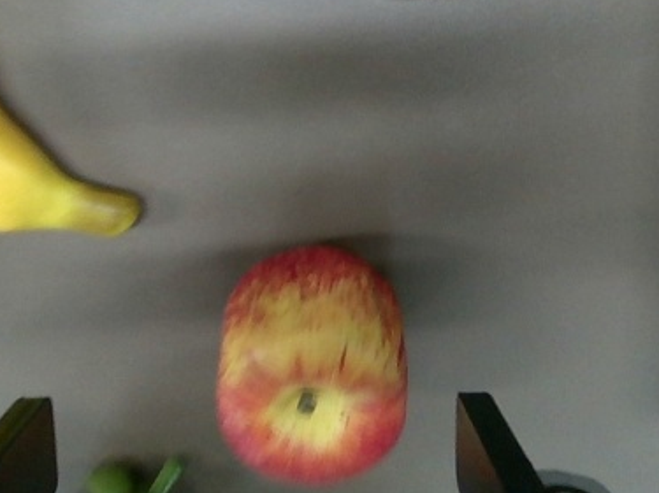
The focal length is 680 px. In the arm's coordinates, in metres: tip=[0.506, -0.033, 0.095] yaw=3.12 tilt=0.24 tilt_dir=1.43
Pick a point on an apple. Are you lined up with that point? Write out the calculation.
Apple: at (310, 390)
Going straight down, the gripper lands at: (278, 263)
Offset right in the picture ≈ 0.012 m
Offset up in the picture ≈ -0.027 m
Picture right, in the arm's axes = (cos(yaw), sin(yaw)) = (cos(3.12), sin(3.12)) = (-1.000, 0.022)
Picture up, in the arm's axes = (-sin(yaw), cos(yaw)) = (-0.022, -1.000)
Move = offset right × picture right + offset up × picture up = 0.012 × (-1.000, 0.022) + (-0.027) × (-0.022, -1.000) = (-0.011, 0.027) m
New position = tip + move = (0.506, -0.033) + (-0.011, 0.027) = (0.495, -0.006) m
Distance to move = √((-0.011)² + 0.027²) = 0.029 m
Lined up (within 0.02 m)? 0.029 ≥ 0.02, so no
